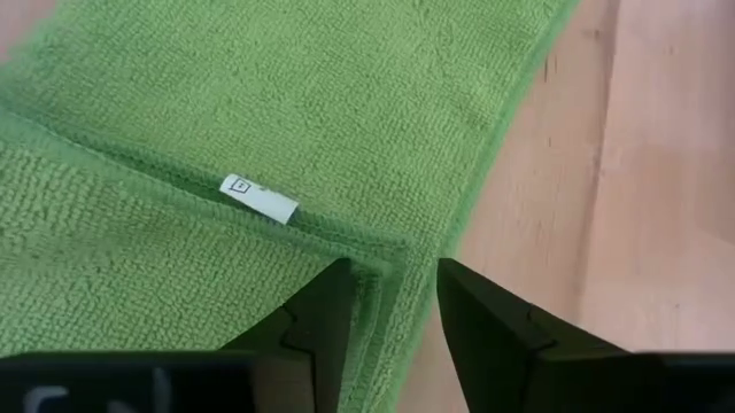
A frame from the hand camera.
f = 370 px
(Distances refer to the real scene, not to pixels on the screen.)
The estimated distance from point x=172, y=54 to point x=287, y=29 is 4.0 centimeters.
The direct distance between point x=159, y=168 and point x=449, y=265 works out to 9.3 centimeters.
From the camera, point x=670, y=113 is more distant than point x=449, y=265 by 6.3 centimeters.
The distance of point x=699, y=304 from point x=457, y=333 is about 12.3 centimeters.
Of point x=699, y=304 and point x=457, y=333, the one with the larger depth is point x=699, y=304.
